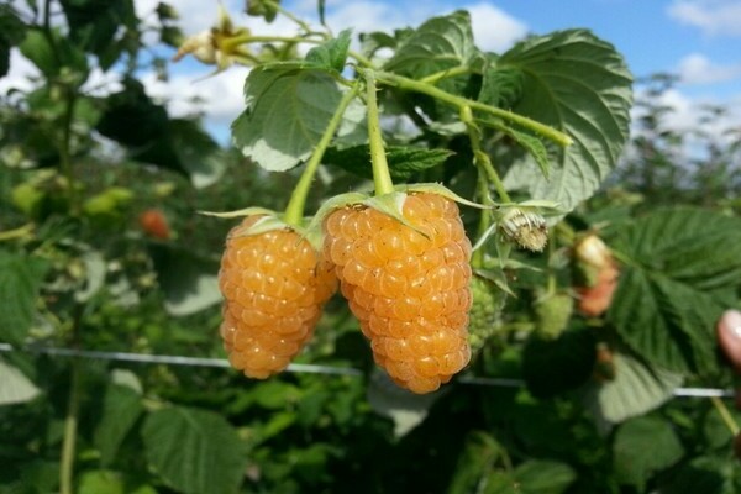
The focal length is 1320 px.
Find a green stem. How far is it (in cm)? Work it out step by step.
Position in the image: (472, 105)
Opposite edges: (378, 73), (571, 140)
Size in the image = √((571 - 378)² + (140 - 73)²) = 204 px
True size ≈ 3.3 cm
Distance from the camera = focal length · true size / size in the image = 1320 · 3.3 / 204 = 21.4 cm
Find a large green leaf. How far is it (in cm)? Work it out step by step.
Position in the image: (573, 109)
Opposite edges: (571, 30), (571, 209)
Size in the image = 209 - 30 = 179 px
True size ≈ 3.3 cm
Distance from the camera = focal length · true size / size in the image = 1320 · 3.3 / 179 = 24.3 cm
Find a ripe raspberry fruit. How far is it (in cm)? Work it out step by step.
Position in the image: (408, 284)
Opposite edges: (383, 213), (437, 385)
Size in the image = √((437 - 383)² + (385 - 213)²) = 180 px
True size ≈ 2.6 cm
Distance from the camera = focal length · true size / size in the image = 1320 · 2.6 / 180 = 19.1 cm
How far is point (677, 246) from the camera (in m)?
0.321
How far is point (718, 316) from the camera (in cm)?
29.7
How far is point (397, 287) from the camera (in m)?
0.186
